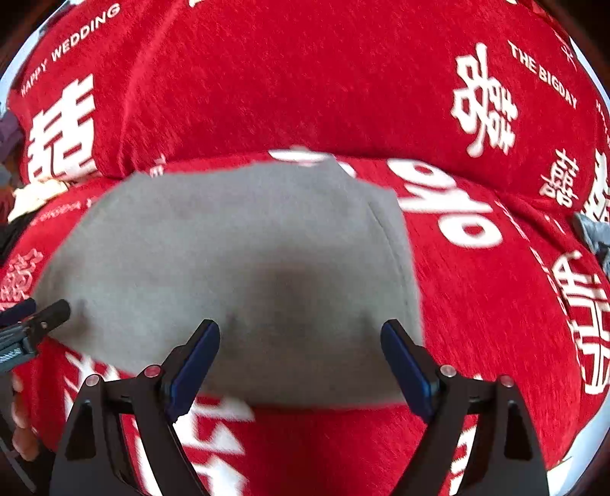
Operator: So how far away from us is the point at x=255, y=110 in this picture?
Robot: ~10.8 in
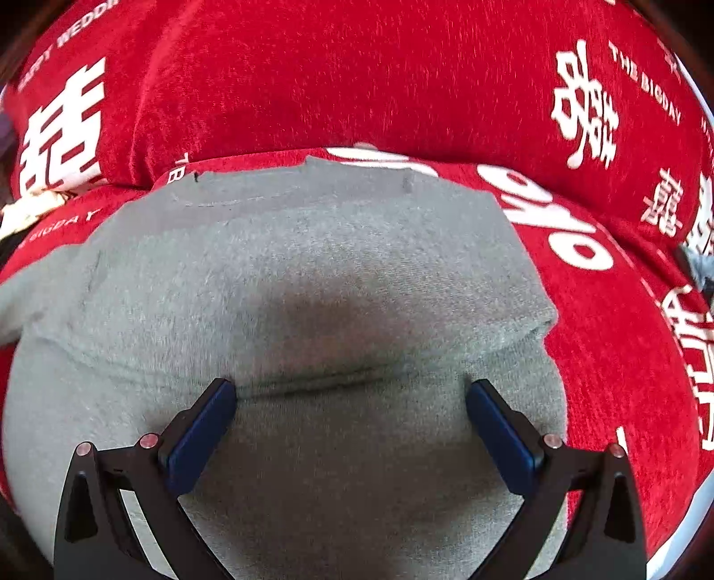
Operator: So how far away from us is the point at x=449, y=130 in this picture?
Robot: ~10.1 in
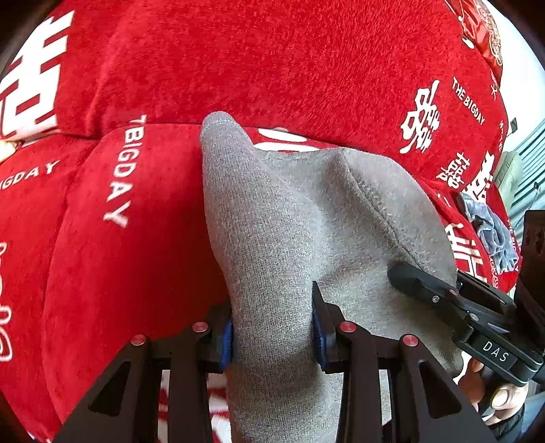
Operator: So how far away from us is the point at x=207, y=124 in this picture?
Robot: ~6.5 in
